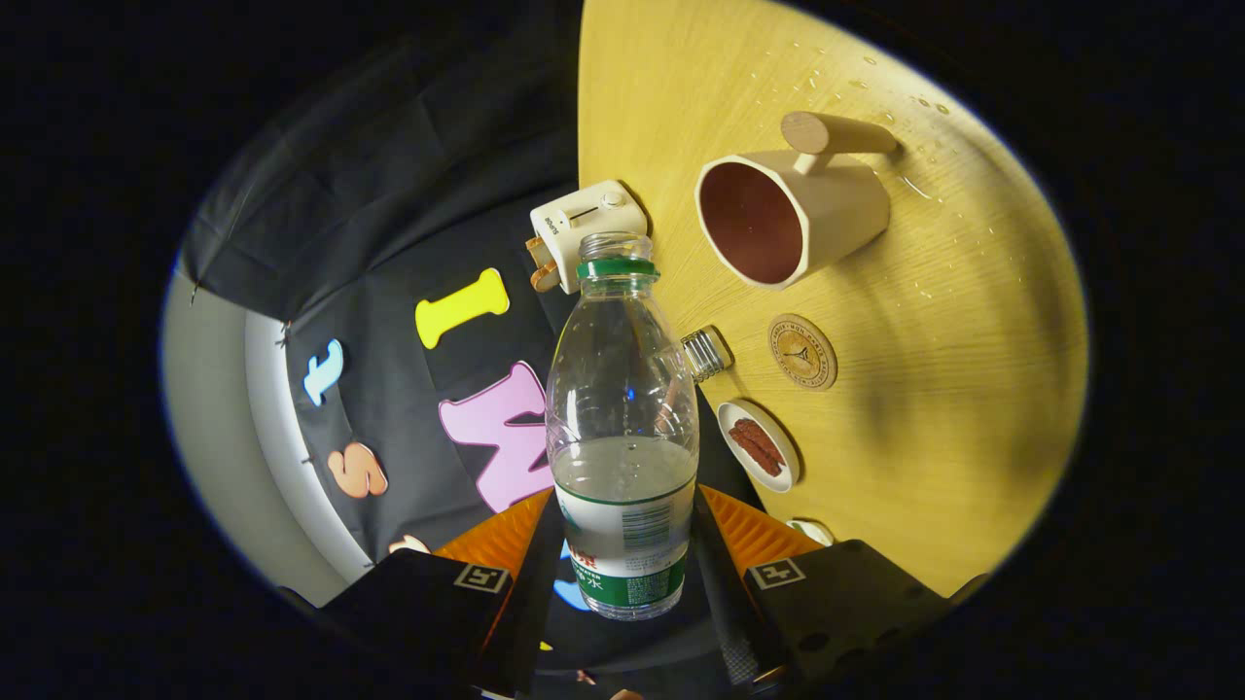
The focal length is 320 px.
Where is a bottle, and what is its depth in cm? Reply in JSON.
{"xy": [620, 392], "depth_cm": 10.2}
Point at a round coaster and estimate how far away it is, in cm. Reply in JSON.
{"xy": [801, 348], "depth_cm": 30.1}
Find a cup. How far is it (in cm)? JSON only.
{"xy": [754, 192], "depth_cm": 16.0}
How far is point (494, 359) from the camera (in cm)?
71.5
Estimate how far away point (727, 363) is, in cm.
44.7
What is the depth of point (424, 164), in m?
0.540
